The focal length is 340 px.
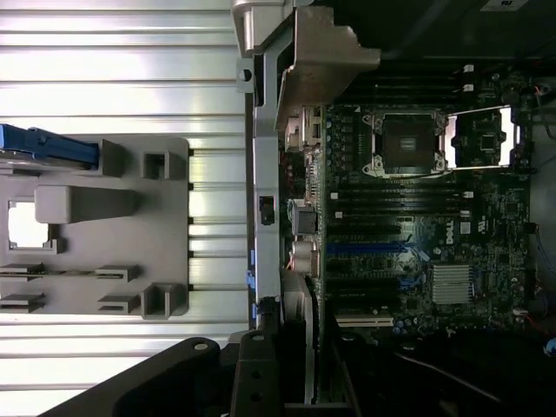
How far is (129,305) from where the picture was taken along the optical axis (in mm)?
377

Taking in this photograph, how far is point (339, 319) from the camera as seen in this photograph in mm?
379

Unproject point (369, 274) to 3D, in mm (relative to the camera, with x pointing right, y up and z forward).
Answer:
(105, -70, 388)

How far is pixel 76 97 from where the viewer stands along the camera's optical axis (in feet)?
1.29

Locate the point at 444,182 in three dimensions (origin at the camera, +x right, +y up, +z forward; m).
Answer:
(0.188, 0.034, 0.383)

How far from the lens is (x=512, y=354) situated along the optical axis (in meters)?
0.34

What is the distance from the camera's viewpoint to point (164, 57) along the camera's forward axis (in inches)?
15.42

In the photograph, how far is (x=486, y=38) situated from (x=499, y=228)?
202mm

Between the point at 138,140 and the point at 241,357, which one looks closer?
the point at 241,357

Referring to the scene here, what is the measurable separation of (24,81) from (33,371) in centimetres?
34.6

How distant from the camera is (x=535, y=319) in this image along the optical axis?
0.39 meters

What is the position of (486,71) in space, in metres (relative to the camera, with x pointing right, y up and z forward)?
(0.233, 0.157, 0.375)

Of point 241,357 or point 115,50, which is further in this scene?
point 115,50

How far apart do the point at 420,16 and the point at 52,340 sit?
52.2 centimetres

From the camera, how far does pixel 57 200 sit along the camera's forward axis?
0.832 ft

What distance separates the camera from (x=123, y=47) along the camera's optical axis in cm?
39.1

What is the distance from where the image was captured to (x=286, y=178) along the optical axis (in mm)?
373

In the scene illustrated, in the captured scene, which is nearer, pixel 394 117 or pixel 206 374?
pixel 206 374

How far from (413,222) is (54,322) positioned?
43.9 cm

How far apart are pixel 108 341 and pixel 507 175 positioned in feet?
1.66

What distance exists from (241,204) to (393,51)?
23.4cm
